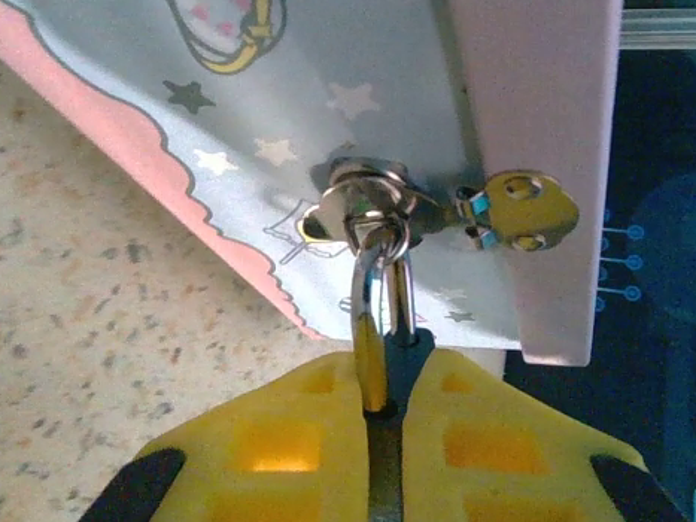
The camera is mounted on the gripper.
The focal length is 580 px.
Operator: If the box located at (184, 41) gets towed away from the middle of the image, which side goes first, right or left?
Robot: Left.
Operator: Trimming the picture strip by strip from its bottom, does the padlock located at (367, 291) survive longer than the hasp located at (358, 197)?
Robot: No.
